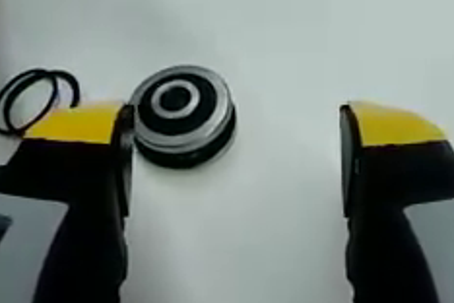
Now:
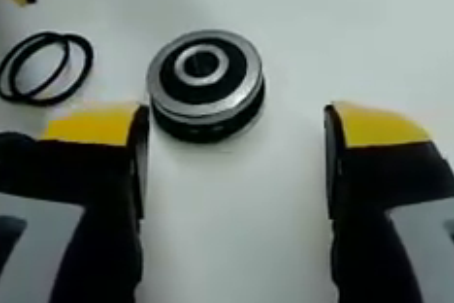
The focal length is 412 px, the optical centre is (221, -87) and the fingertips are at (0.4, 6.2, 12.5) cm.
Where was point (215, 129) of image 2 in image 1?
[189, 156]
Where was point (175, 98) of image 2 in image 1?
[153, 129]
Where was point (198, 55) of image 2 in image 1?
[173, 90]
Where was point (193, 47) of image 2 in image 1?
[168, 82]
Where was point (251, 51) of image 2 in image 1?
[221, 85]
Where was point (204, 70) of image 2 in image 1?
[178, 104]
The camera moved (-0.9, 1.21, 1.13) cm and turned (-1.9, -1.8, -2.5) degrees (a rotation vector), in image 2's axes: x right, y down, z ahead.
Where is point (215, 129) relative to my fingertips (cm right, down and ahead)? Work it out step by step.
In image 1: (189, 156)
Lens distortion: too large to triangulate
Depth by eye ≈ 12.7 cm
Right of the camera ≈ -0.2 cm
Down from the camera ≈ 7.4 cm
From the fingertips = (right, down, depth) - fingertips = (-0.2, 7.4, 12.7) - (0.4, 6.2, 12.5) = (-0.6, 1.2, 0.2) cm
Between the fingers? maybe
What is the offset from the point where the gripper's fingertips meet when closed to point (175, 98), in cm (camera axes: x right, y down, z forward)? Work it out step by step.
In image 1: (153, 129)
Lens distortion: too large to triangulate
Depth by eye ≈ 13.1 cm
Right of the camera ≈ -1.6 cm
Down from the camera ≈ 6.3 cm
From the fingertips = (right, down, depth) - fingertips = (-1.6, 6.3, 13.1) - (0.4, 6.2, 12.5) = (-2.0, 0.1, 0.6) cm
Between the fingers? maybe
